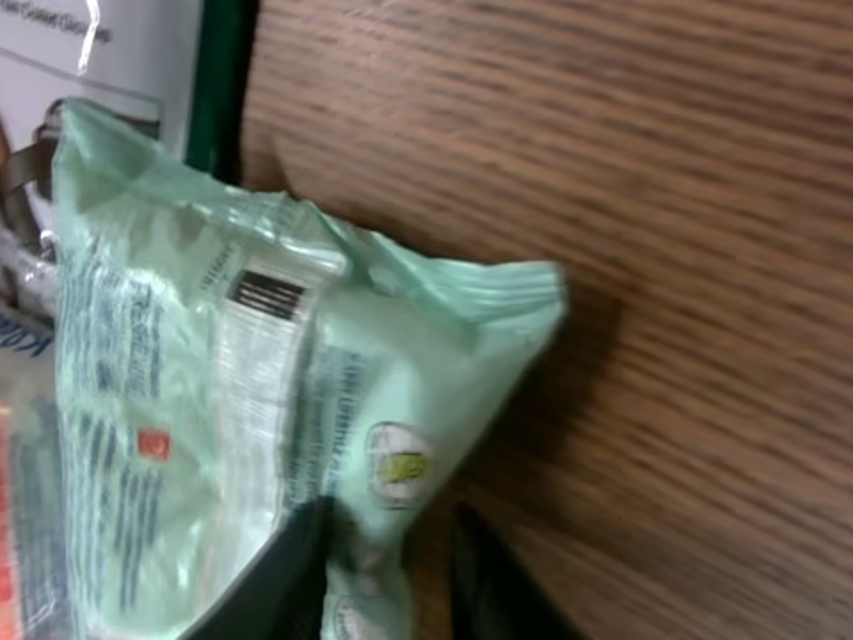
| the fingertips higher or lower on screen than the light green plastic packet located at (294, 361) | Lower |
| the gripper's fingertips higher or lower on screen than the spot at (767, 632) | Higher |
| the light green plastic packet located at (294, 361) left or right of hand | Left |
